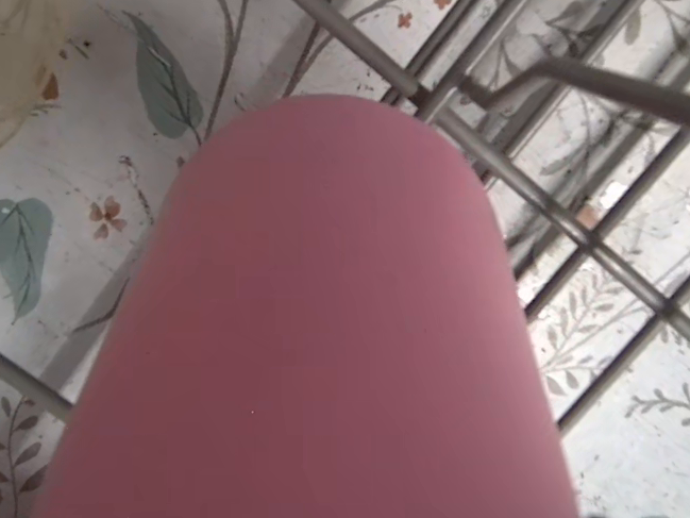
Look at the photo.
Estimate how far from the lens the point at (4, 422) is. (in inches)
8.4 inches
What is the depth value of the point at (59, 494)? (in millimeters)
77 millimeters
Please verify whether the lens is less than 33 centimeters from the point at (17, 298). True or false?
True
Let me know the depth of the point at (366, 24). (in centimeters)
18.2 centimeters
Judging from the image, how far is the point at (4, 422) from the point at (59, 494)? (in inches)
6.1 inches
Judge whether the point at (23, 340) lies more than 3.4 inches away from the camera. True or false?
True
